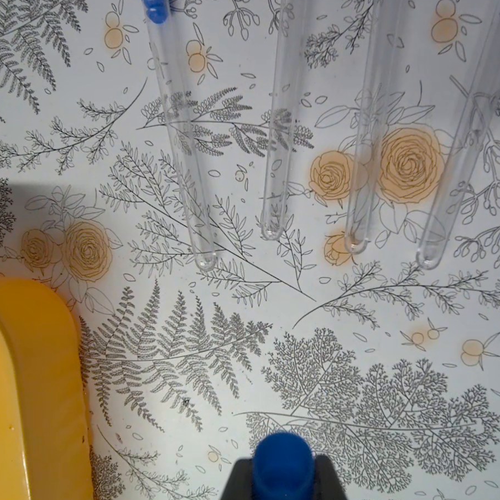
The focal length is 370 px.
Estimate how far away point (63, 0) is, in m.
0.235
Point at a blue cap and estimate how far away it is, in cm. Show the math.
Position in the image: (285, 472)
Edge pixels: (253, 477), (313, 479)
Apparent span = √((313 - 253)² + (479 - 477)²) = 60 px
Physical span ≈ 1.3 cm
Distance from the camera = focal length · physical span / apparent span = 370 · 1.3 / 60 = 8.0 cm
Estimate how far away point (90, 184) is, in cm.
24.9
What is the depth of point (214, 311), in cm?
24.3
